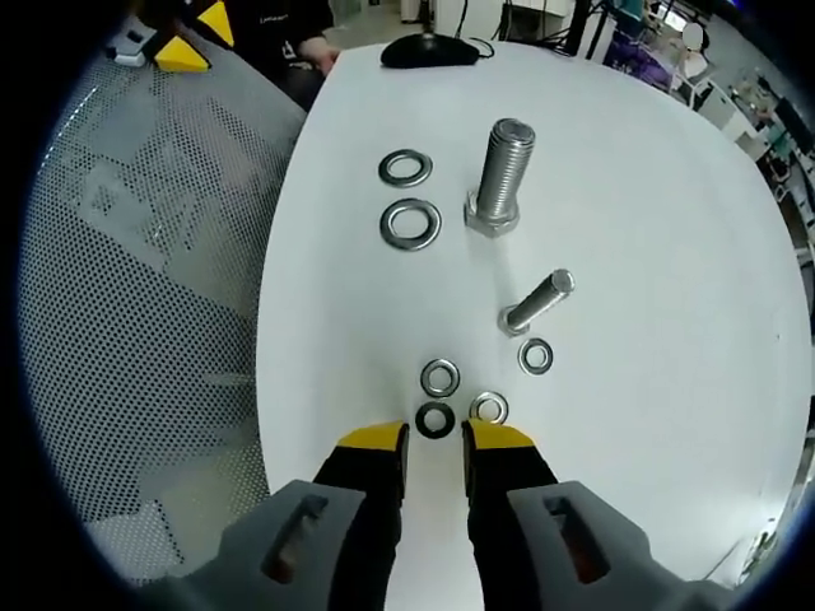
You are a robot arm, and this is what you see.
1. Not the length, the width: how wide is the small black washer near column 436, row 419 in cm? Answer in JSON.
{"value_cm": 1.9}
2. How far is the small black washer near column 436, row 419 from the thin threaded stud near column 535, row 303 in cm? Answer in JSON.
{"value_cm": 7.3}
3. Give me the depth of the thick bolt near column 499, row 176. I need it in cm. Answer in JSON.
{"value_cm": 10.8}
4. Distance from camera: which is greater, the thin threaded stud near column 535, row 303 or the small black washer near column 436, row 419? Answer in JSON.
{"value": "small black washer"}
